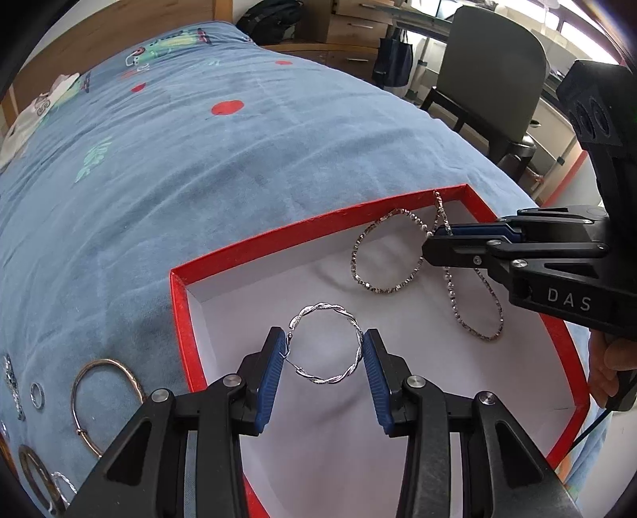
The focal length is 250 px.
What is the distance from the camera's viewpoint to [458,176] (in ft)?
0.69

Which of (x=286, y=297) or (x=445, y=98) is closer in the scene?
(x=286, y=297)

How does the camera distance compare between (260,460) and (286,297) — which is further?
(286,297)

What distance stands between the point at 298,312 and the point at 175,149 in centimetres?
21.0

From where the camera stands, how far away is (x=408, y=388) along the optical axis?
0.235 feet

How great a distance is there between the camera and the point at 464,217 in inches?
6.42

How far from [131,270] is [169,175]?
0.10 m

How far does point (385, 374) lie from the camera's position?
81mm

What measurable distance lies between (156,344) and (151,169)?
17.0cm

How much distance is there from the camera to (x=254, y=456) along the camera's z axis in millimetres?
93

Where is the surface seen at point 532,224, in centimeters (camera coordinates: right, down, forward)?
(12.9, -2.9, 10.9)

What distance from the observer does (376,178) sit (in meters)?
0.19

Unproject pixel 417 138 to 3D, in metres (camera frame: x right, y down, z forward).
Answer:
(0.108, -0.154, 0.239)

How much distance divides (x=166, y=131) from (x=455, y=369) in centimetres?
36.4

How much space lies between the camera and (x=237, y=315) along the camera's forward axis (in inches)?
5.01

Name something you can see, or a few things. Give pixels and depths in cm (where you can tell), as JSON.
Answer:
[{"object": "red box", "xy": [180, 303], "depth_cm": 10.2}, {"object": "twisted silver hoop", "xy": [325, 347]}]

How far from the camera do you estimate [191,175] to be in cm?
17.4

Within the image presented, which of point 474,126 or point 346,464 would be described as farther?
point 474,126
